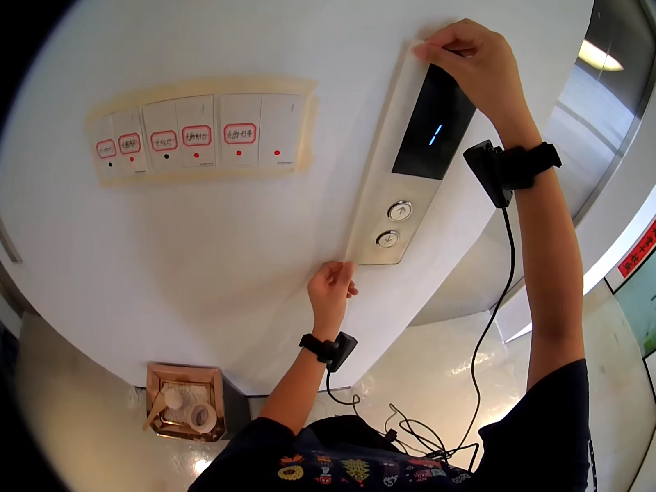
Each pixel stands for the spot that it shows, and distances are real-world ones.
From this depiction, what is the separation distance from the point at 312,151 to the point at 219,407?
821mm

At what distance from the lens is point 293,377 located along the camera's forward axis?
1.126ft

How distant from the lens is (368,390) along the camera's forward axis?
136.2 cm

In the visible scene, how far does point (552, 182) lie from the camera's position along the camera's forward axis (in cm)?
13.7

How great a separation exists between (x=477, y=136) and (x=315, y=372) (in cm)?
38.4

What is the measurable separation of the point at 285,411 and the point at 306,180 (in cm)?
32.6

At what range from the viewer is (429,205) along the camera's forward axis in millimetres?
332

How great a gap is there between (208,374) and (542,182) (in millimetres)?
963

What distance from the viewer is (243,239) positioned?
34.0 centimetres

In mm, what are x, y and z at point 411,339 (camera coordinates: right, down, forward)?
(559, 644, 1574)

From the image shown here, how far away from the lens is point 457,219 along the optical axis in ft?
1.193

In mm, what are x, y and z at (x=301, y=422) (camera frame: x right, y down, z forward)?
(-54, 280, 330)

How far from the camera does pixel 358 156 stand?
272 millimetres

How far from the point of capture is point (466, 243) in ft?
1.365

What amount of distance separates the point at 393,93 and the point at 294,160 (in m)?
0.122

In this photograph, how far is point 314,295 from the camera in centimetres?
37.5

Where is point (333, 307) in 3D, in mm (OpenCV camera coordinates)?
(7, 91, 365)

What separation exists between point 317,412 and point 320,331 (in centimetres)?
130.4
